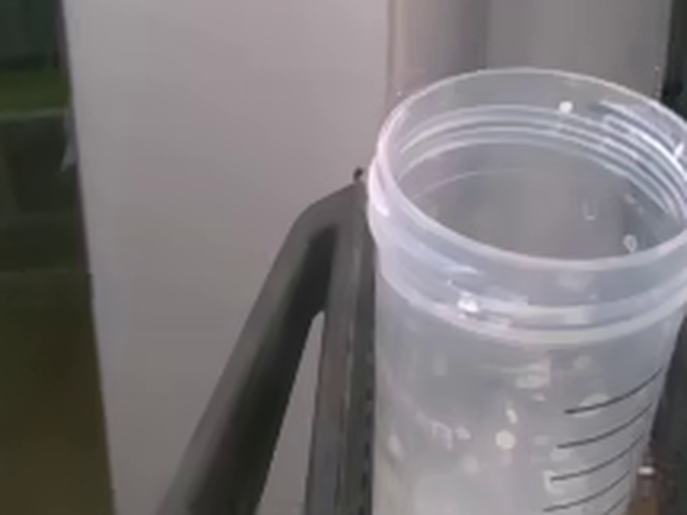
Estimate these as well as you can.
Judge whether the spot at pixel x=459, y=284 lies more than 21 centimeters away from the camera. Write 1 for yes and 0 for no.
0
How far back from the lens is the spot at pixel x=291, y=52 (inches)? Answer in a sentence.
The estimated depth of the spot at pixel x=291, y=52 from the camera is 50.1 inches.
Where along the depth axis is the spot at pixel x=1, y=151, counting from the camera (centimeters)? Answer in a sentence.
The spot at pixel x=1, y=151 has a depth from the camera of 266.1 centimeters.
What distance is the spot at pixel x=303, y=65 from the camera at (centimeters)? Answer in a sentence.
From the viewpoint of this photo, the spot at pixel x=303, y=65 is 128.3 centimeters away.
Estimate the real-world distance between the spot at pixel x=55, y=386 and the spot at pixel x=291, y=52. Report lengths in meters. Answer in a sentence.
The real-world distance between the spot at pixel x=55, y=386 and the spot at pixel x=291, y=52 is approximately 1.060 meters.
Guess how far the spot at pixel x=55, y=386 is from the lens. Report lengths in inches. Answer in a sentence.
Looking through the camera, the spot at pixel x=55, y=386 is about 81.2 inches away.
